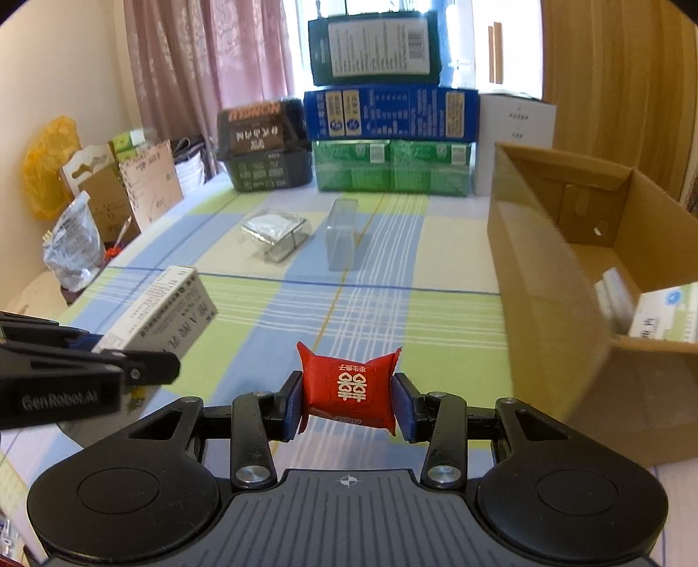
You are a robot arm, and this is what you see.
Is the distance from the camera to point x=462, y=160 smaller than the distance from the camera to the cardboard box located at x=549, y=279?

no

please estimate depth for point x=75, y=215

81.0 cm.

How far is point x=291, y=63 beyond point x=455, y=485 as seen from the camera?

My estimate is 111.7 cm.

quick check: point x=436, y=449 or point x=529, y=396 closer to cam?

Going with point x=436, y=449.

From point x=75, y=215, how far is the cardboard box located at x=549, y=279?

About 127.7 cm.

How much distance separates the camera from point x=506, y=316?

The camera is 27.4 cm from point x=506, y=316.

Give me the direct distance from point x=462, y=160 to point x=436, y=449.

They're about 48.9 cm apart.

